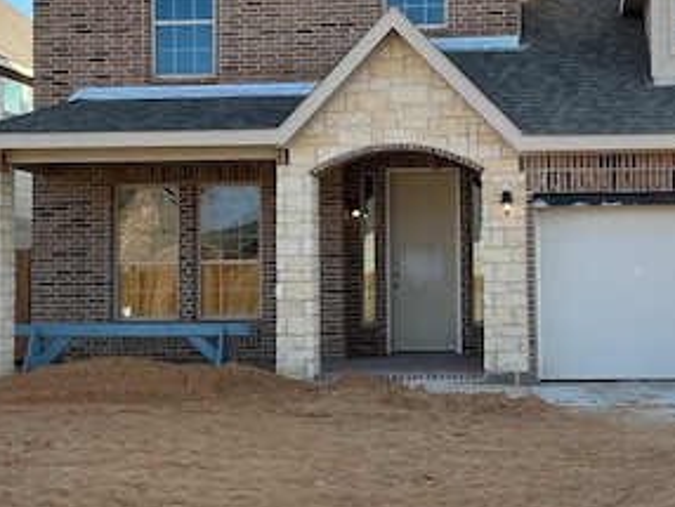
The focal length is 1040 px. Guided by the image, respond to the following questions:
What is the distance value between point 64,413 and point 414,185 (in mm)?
5913

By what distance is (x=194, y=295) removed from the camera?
577 inches

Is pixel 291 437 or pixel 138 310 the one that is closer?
pixel 291 437

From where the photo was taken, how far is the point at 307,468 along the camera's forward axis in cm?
840

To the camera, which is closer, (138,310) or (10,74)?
(138,310)

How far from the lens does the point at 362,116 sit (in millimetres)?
12509

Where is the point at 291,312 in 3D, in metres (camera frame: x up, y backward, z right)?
(-0.70, -12.76, -0.53)

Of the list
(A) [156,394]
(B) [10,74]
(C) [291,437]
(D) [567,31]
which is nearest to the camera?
(C) [291,437]

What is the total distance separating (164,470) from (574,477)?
3.20 metres

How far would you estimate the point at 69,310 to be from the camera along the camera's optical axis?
14.9 m

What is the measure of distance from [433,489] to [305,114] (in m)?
5.94

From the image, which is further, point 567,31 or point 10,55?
point 10,55

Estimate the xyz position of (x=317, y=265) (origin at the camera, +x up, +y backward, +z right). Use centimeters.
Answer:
(-14, -1278, -23)

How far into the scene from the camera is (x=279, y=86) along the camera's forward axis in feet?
46.9

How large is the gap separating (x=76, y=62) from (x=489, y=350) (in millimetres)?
7095

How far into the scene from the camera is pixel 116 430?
10.3 m

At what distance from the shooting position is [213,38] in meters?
14.6

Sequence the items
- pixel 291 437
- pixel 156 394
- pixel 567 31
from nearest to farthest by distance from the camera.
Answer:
pixel 291 437 < pixel 156 394 < pixel 567 31

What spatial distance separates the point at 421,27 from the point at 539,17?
177cm

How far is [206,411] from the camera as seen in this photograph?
1118 cm

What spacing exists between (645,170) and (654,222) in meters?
0.68

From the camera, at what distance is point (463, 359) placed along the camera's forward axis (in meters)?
14.1

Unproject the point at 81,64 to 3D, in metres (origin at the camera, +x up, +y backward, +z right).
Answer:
(2.63, -14.88, -3.52)
